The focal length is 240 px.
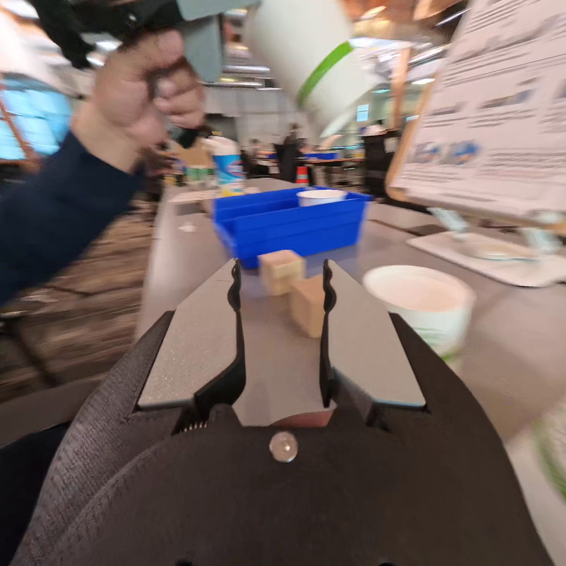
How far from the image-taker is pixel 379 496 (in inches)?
1.69

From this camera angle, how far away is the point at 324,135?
0.757ft

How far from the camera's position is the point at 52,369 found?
4.190 feet

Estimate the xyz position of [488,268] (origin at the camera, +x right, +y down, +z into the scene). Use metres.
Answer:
(0.337, -0.023, 0.390)

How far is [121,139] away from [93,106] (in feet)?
0.108

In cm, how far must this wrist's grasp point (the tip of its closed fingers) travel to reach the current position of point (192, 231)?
61.1

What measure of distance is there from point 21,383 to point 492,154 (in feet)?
6.438

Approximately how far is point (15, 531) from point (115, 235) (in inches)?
155.63

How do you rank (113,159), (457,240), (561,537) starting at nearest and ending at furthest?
1. (561,537)
2. (113,159)
3. (457,240)

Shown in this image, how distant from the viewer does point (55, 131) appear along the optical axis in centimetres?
463.4

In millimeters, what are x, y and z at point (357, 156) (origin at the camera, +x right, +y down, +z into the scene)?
(1079, -1839, 3457)

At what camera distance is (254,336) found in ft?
0.946

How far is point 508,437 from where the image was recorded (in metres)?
0.176

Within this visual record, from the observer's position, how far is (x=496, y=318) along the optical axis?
29.0cm

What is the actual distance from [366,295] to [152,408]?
8.5 centimetres

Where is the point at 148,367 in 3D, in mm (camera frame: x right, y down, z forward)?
(-40, 25, 70)

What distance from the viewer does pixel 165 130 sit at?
0.895 feet

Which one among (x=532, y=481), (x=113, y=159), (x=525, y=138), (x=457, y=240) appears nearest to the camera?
(x=532, y=481)

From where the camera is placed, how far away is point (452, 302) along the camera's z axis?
0.472 feet

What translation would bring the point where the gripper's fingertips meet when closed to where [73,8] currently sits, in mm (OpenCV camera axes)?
(-160, -197, 30)

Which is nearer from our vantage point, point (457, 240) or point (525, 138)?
point (525, 138)

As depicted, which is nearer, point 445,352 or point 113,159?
point 445,352

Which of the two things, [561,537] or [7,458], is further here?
[7,458]

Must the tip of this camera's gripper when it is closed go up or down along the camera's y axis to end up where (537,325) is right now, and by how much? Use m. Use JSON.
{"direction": "down", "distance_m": 0.063}

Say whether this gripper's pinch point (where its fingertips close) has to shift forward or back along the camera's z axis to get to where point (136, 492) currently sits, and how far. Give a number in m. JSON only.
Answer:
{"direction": "back", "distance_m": 0.109}

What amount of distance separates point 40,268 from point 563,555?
51.2 centimetres

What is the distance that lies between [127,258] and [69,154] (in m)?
2.829
